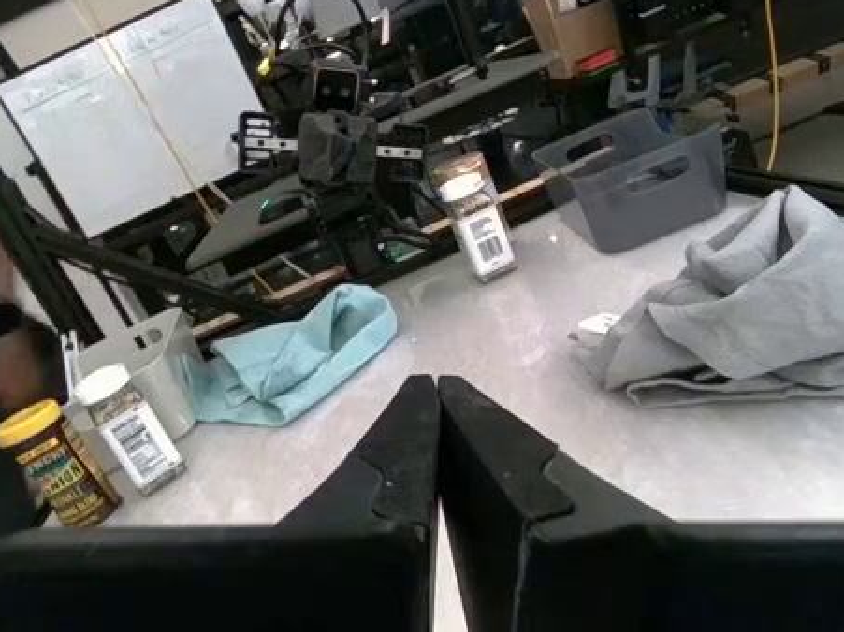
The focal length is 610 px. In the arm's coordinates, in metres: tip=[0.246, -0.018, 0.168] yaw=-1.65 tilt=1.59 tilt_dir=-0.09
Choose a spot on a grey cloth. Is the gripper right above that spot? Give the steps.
Grey cloth: at (773, 324)
Where the gripper would land: below the picture
Error right in the picture ≈ 0.148 m
Error up in the picture ≈ 0.180 m
Picture right, in the arm's axes = (cos(yaw), sin(yaw)) = (cos(-1.65), sin(-1.65)) = (-0.079, -0.997)
Picture up, in the arm's axes = (-sin(yaw), cos(yaw)) = (0.997, -0.079)
Move = error right * picture right + error up * picture up = 0.148 * (-0.079, -0.997) + 0.180 * (0.997, -0.079) = (0.168, -0.162) m
Goal = tip + move = (0.246, -0.018) + (0.168, -0.162) = (0.414, -0.180) m
Length of the move = sqrt(0.168^2 + (-0.162)^2) = 0.233 m
Lined up (within 0.02 m)? 0.233 >= 0.02, so no
